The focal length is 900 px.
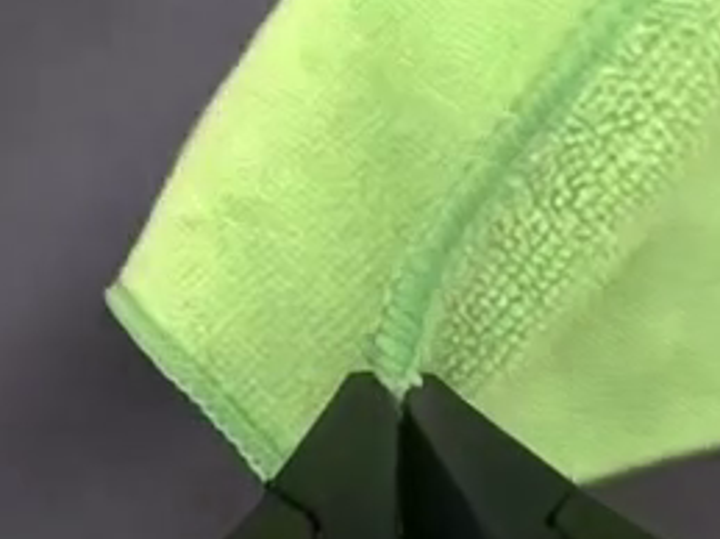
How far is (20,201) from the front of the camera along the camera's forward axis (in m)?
0.198

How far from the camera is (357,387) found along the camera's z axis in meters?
0.100

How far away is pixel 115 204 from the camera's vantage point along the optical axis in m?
0.200

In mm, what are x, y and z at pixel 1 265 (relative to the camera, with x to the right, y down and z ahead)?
(-81, -1, 199)

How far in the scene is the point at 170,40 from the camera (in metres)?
0.198

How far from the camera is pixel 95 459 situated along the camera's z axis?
20.5 cm

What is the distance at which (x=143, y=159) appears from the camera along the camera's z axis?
0.655ft

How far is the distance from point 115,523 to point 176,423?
2.8 cm

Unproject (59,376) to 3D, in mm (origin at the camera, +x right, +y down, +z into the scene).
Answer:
(-69, 24, 203)

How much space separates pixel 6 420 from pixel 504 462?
0.154 metres

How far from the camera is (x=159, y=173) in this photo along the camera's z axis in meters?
0.200

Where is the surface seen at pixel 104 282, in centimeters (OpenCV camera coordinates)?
(-5.8, 0.3, 20.1)

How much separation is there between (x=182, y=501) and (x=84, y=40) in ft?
0.353

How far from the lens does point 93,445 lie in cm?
20.5

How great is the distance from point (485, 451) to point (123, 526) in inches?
5.80

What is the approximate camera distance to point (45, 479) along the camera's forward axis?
205mm
